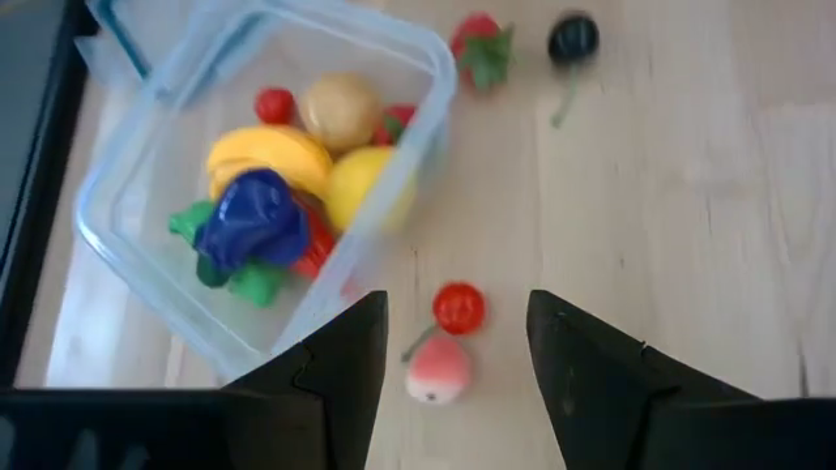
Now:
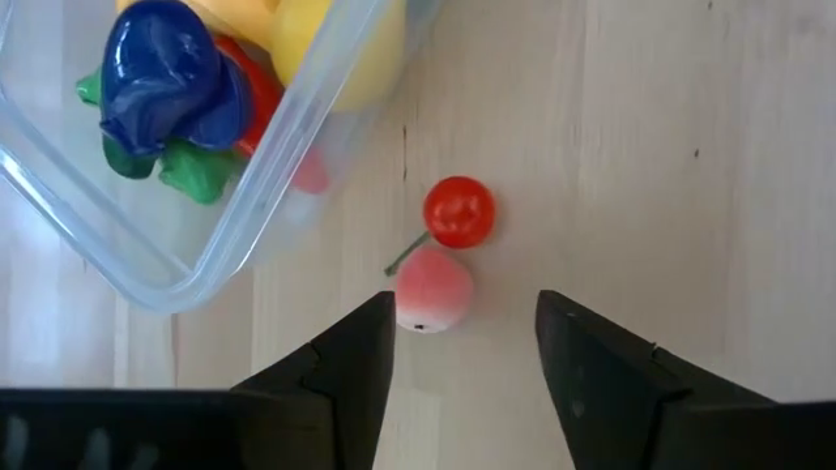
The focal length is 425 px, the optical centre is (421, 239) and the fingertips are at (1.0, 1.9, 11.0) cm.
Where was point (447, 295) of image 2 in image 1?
[451, 371]
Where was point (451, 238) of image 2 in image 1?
[453, 326]
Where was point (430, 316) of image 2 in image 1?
[438, 385]
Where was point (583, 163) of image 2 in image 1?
[544, 273]
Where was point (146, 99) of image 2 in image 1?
[240, 231]
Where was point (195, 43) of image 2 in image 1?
[279, 196]
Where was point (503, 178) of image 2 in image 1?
[489, 284]
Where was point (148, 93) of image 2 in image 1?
[242, 227]
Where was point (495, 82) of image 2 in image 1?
[480, 218]
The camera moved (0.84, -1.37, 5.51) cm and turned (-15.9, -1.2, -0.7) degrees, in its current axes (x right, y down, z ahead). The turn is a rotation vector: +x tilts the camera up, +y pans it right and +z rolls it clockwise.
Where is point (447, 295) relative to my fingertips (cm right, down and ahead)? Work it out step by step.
Same point in image 1: (451, 371)
Lens distortion: small
Without the rotation = (451, 371) rotated by (15.9, 1.2, 0.7) degrees = (458, 250)
Shift in y = 250 - 295 = -45 px
Pixels from centre = 250 - 239 = 11 px
Depth = (focal length · move down - pixels from centre · move ahead) / shift = (425 · (-1.37) - 11 · 5.51) / (-45) = (-582.25 - 60.61) / (-45) = -642.86 / (-45) = 14.3 cm
Right of the camera = (x - centre x) · depth / focal length = (447 - 421) · 14.3 / 425 = 0.9 cm
Down from the camera = (y - centre y) · depth / focal length = (295 - 239) · 14.3 / 425 = 1.9 cm
Offset = (right, down, depth) - fingertips = (0.9, 1.9, 14.3) - (1.0, 1.9, 11.0) = (-0.1, 0.0, 3.3) cm
Between the fingers? no
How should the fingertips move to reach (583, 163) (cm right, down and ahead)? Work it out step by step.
Same point in image 1: (544, 273)
Lens distortion: small
Without the rotation = (544, 273) rotated by (15.9, 1.2, 0.7) degrees = (556, 155)
Shift in x = 556 - 583 = -27 px
Pixels from centre = 556 - 421 = 135 px
Depth = (focal length · move right - pixels from centre · move ahead) / shift = (425 · 0.84 - 135 · 5.51) / (-27) = (357 - 743.85) / (-27) = -386.85 / (-27) = 14.3 cm
Right of the camera = (x - centre x) · depth / focal length = (583 - 421) · 14.3 / 425 = 5.5 cm
Down from the camera = (y - centre y) · depth / focal length = (163 - 239) · 14.3 / 425 = -2.6 cm
Offset = (right, down, depth) - fingertips = (5.5, -2.6, 14.3) - (1.0, 1.9, 11.0) = (4.5, -4.5, 3.3) cm
Between the fingers? no
